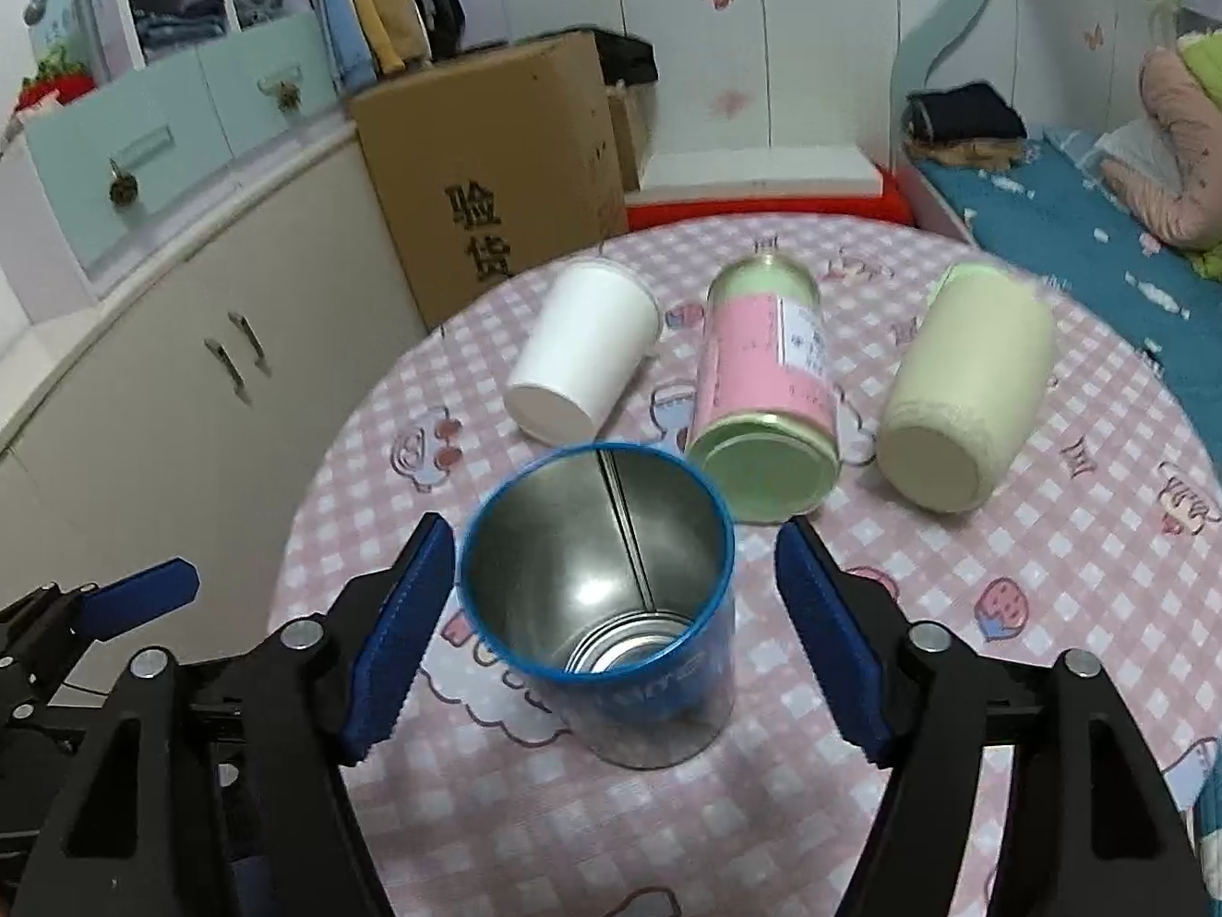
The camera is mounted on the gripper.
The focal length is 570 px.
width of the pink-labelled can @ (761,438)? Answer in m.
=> Roughly 0.061 m.
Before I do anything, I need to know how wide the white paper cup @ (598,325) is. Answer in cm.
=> Something like 5.9 cm.
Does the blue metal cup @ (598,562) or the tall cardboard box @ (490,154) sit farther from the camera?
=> Farther: the tall cardboard box
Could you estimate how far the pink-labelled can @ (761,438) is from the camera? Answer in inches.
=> Close to 8.7 in.
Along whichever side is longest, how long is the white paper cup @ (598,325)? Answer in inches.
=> That's around 4.2 in.
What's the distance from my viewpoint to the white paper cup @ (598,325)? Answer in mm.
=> Estimated at 304 mm.
